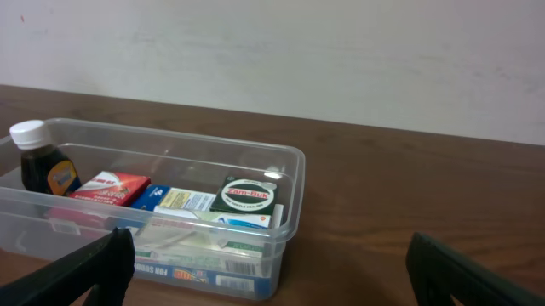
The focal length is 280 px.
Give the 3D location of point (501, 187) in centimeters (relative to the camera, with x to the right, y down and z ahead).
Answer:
(35.9, 5.5, 42.5)

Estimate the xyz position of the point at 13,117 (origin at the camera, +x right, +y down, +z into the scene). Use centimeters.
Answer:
(-51.5, -6.9, 54.9)

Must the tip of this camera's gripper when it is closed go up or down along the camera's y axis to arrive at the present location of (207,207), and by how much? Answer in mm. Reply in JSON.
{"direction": "down", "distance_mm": 27}

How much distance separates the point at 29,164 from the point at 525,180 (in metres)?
0.691

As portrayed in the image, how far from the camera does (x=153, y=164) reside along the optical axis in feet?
1.152

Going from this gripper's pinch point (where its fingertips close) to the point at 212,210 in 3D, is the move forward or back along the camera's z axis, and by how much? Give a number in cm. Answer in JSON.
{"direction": "forward", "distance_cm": 18.8}

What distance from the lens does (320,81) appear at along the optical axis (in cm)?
57.3

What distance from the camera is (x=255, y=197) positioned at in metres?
0.292

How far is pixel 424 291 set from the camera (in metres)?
0.086

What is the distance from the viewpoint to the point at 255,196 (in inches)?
11.55

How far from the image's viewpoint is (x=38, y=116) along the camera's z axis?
564 mm

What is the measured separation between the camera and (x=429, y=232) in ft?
1.100

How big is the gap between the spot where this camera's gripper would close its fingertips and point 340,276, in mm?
215

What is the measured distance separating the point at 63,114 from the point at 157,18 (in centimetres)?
28.3

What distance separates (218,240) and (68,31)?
66.9 cm

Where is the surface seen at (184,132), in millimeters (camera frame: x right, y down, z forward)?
(-165, -38, 532)

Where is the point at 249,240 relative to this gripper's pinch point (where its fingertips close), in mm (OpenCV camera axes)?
(-15, 33, 114)

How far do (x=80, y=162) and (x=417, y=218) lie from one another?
0.447 meters

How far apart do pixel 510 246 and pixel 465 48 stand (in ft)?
1.166

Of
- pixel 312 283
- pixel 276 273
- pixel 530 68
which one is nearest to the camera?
pixel 276 273

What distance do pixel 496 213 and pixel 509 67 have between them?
0.994 feet

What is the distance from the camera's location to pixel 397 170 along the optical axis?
0.455 metres

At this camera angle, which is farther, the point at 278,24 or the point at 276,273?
the point at 278,24

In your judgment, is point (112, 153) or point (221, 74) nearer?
point (112, 153)

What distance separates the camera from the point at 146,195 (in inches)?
12.70

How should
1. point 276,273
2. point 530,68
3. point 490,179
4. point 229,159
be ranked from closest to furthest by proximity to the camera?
point 276,273 < point 229,159 < point 490,179 < point 530,68

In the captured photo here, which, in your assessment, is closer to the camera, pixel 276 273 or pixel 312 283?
pixel 276 273
